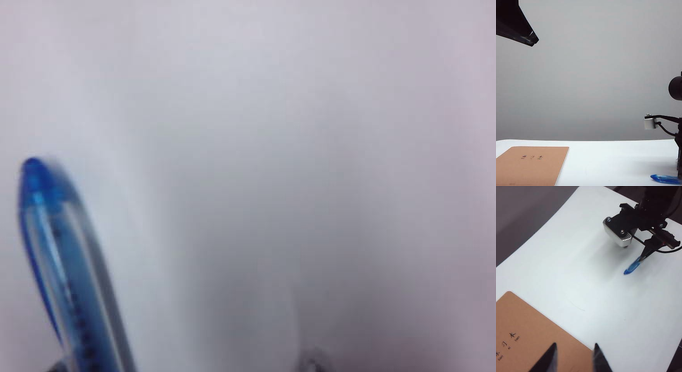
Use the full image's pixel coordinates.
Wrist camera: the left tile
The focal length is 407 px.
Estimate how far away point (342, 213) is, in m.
0.084
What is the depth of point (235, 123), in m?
0.085
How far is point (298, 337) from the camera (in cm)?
9.1
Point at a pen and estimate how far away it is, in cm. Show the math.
Pixel: (75, 295)
Edges: (46, 307), (111, 286)
Size in pixels = sqrt((111 - 46)**2 + (307 - 286)**2) = 68 px
Physical size ~ 1.5 cm
Depth = focal length * physical size / size in pixels = 407 * 1.5 / 68 = 9.0 cm
